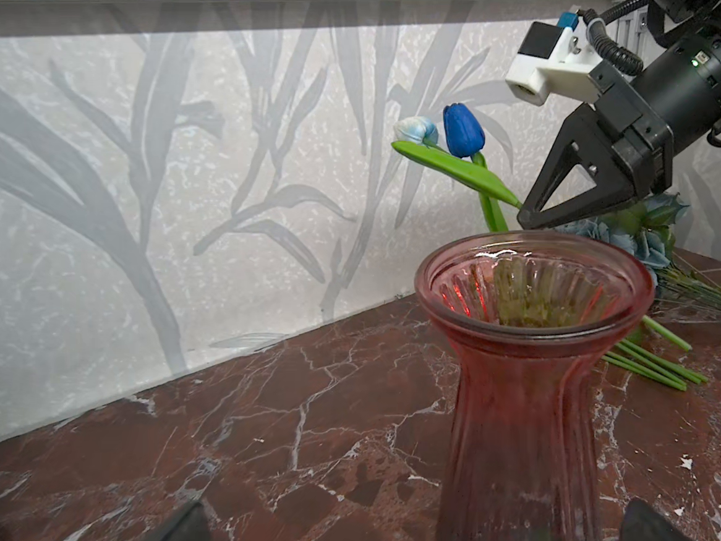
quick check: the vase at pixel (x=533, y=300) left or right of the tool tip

Right.

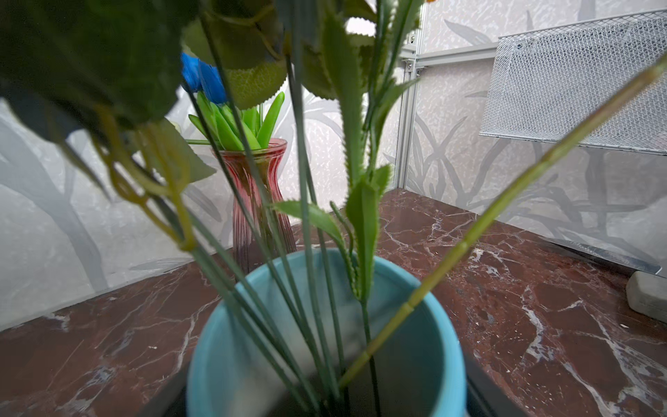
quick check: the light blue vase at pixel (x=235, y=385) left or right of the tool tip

Left.

